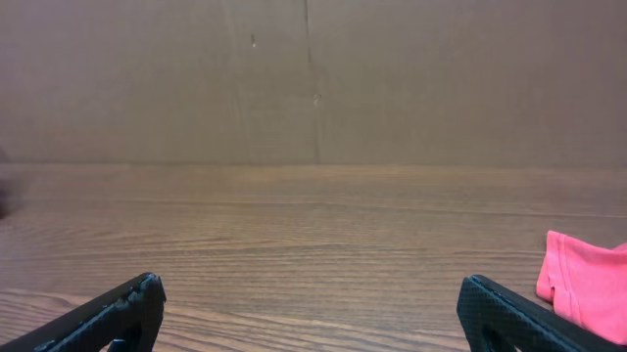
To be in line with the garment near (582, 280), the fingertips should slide 27.2 cm to the right.
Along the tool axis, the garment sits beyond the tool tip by 17.4 cm.
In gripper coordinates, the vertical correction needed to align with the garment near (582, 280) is 15.7 cm down.
